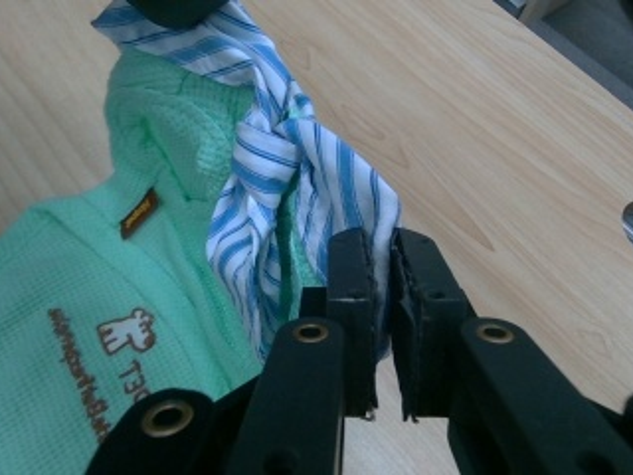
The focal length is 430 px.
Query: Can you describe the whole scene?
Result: A black gripper reaches in from the bottom of the view and holds one end of a piece of blue and white striped fabric. The fabric is knotted around a mint green textile item decorated with brown lettering and a small white animal figure. Everything rests on a light surface with a wood-grain pattern.
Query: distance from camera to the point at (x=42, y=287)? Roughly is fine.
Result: Somewhere near 21 cm.
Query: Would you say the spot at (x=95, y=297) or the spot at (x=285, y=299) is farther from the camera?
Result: The spot at (x=95, y=297) is the farther one.
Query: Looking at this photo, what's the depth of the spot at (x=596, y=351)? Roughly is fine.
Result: Looks like 22 cm.
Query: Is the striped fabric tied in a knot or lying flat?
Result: Tied in a knot
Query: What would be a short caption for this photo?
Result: Robot gripper handling a knotted striped cloth
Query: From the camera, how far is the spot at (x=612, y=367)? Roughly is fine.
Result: 22 cm from the camera.
